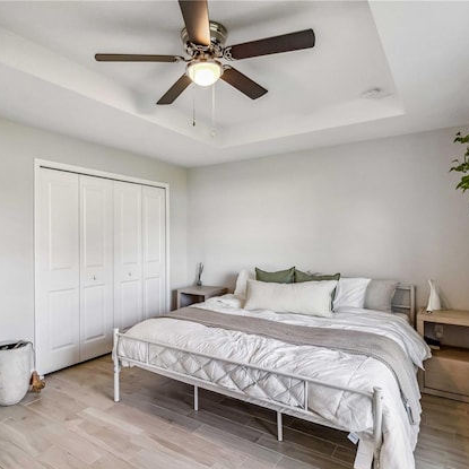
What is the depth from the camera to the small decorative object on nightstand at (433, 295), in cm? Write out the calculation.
Edge pixels: (432, 280), (431, 312)
True size across the line of sight ≈ 29.6 cm
Size in the image = √((432 - 431)² + (312 - 280)²) = 32 px
Focal length ≈ 340 px
Depth = focal length × true size / size in the image = 340 × 29.6 / 32 = 314.5 cm
